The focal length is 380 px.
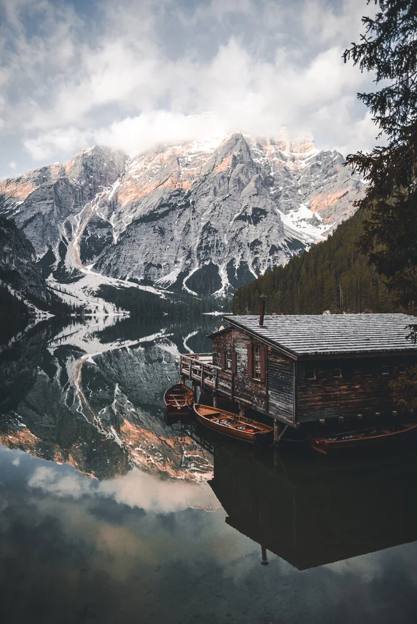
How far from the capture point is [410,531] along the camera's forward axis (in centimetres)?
1628

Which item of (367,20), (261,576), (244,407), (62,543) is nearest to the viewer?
(367,20)

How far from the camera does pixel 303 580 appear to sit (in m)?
13.4

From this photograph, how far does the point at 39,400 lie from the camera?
44.6 m

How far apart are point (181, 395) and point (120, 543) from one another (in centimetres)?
2367

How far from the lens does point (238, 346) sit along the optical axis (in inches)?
1208

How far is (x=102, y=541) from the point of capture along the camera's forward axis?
16.2 metres

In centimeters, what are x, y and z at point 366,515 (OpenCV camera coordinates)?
(724, 935, 1767)

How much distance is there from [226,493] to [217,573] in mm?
7217

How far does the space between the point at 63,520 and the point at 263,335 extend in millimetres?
15660

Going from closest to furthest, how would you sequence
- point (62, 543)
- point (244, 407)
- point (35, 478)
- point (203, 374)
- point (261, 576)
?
point (261, 576), point (62, 543), point (35, 478), point (244, 407), point (203, 374)

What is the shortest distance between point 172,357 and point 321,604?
213ft

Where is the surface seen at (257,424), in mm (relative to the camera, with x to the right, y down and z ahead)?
(3606, 8194, 28094)

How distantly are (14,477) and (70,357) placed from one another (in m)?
56.6

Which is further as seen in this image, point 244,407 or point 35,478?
point 244,407

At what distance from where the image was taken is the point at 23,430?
110 ft

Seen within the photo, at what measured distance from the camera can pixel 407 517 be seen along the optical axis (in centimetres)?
1736

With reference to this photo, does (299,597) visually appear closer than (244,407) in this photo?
Yes

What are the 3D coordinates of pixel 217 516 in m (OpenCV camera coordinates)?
(0.45, 9.76, 18.34)

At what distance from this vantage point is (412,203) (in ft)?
39.8

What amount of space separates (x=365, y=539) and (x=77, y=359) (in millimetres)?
67997

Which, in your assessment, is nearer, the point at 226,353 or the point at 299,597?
the point at 299,597

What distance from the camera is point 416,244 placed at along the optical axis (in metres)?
12.3
